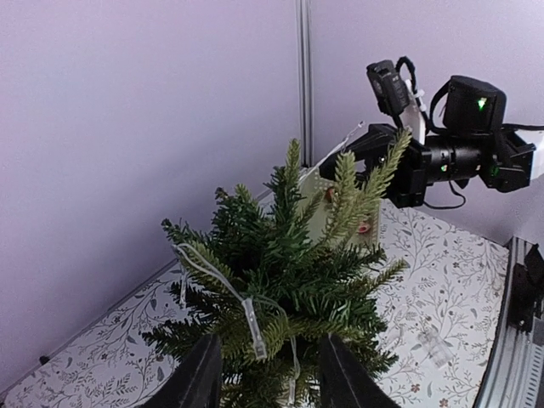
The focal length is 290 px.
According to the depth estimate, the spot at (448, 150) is 0.28 m from the camera.
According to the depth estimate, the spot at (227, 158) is 0.73 m from the camera.
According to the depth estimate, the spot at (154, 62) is 0.48 m from the camera.
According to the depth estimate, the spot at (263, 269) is 0.19 m from the camera.
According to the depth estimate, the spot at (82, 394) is 0.39 m from the camera.
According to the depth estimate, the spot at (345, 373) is 0.07 m from the camera.
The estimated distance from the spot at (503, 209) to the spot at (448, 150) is 0.58 m.
